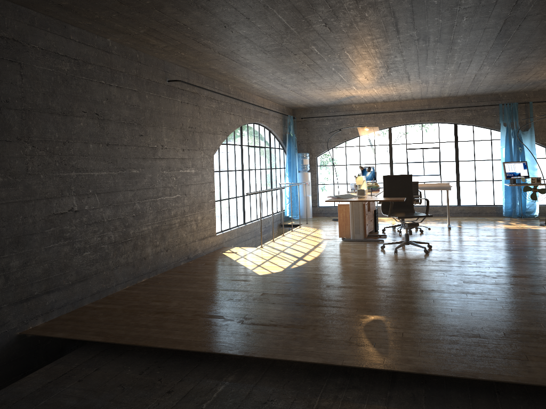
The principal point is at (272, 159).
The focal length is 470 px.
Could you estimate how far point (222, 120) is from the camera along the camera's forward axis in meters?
7.22

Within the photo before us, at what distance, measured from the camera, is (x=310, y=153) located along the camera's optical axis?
1089 cm

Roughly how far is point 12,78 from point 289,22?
2352mm

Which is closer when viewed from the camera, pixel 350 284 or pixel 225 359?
pixel 225 359

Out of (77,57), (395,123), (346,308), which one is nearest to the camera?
(346,308)

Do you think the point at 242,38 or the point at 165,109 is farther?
the point at 165,109

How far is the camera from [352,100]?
9927 mm

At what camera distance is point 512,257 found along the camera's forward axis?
18.5ft

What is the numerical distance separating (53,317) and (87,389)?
133 centimetres

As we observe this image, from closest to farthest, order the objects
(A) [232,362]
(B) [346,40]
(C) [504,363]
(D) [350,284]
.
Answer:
1. (C) [504,363]
2. (A) [232,362]
3. (D) [350,284]
4. (B) [346,40]

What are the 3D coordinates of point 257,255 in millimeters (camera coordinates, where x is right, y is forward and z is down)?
(-203, 6294, 1300)

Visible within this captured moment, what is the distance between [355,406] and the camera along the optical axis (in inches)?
96.9

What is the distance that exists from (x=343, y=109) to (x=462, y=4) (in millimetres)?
6640

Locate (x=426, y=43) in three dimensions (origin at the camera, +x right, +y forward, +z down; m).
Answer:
(1.73, 5.33, -1.30)

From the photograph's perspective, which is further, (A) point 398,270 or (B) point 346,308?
(A) point 398,270

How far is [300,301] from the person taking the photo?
162 inches

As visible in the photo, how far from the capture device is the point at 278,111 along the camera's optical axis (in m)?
9.99

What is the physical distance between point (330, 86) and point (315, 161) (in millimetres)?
3120

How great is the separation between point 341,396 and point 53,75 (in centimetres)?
331

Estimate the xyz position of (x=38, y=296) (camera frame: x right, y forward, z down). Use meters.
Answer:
(-1.86, 3.74, 1.09)

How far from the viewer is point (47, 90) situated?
3904mm

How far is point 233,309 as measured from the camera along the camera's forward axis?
396 centimetres

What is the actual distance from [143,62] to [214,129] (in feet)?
6.27
